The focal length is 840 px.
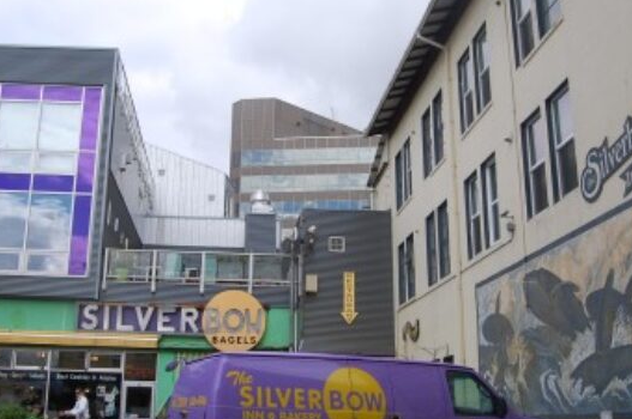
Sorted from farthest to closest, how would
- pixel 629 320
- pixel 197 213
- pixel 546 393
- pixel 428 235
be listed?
pixel 197 213
pixel 428 235
pixel 546 393
pixel 629 320

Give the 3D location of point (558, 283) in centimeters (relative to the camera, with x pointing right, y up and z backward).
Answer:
(375, -114, -1328)

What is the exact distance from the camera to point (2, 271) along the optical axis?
81.1ft

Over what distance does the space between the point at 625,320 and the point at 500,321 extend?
16.0 ft

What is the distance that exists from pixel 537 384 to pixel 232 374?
20.0ft

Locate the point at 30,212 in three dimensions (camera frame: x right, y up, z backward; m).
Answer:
(-8.77, -0.10, -25.27)

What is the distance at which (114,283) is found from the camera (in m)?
25.4

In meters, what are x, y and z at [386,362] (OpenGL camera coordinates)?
(0.93, -2.02, -11.15)

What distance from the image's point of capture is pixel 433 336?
20.7 metres

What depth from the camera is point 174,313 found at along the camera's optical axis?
25580 mm

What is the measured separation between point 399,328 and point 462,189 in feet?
22.9

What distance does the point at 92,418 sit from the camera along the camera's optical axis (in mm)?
24098

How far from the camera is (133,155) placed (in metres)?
32.8

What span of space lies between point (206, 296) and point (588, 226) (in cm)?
1558

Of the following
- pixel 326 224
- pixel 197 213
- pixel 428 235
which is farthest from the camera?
pixel 197 213

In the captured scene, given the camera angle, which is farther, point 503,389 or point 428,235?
point 428,235

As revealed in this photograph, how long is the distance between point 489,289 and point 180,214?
1271 inches

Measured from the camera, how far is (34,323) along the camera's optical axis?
80.6 ft

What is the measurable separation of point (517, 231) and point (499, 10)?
14.5 feet

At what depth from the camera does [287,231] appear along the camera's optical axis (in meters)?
32.1

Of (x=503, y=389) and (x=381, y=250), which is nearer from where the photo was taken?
(x=503, y=389)

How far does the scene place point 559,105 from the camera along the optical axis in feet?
45.6

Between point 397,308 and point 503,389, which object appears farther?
point 397,308
